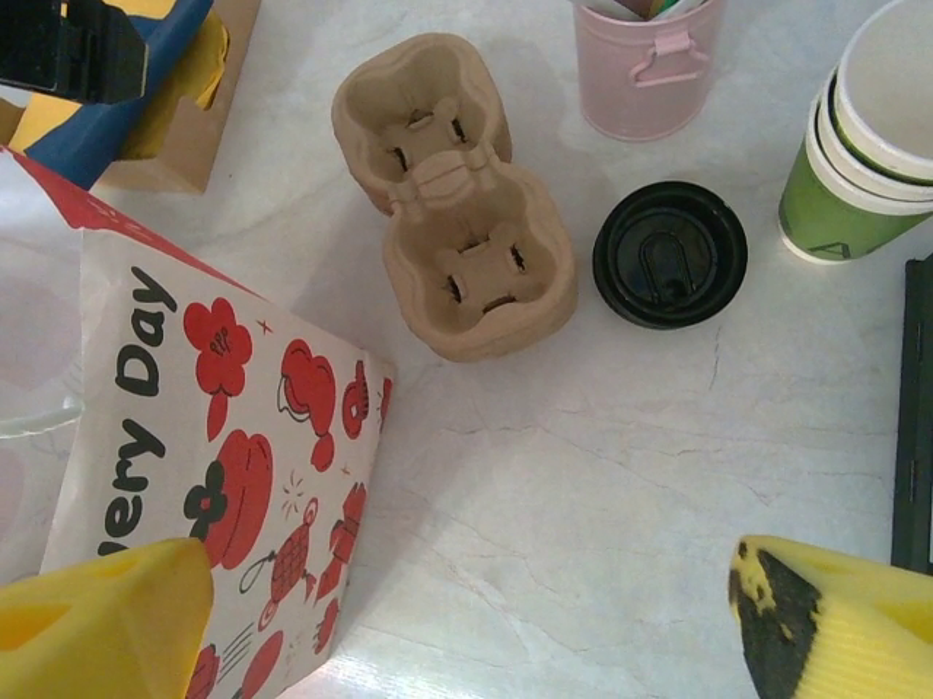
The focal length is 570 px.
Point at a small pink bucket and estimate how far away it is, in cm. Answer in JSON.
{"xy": [646, 72], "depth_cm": 34.5}
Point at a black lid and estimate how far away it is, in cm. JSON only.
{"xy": [672, 251], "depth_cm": 36.7}
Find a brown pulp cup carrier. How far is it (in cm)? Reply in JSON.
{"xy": [477, 254], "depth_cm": 38.0}
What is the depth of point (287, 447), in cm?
27.0
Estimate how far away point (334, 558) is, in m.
0.35
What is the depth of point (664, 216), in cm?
36.8
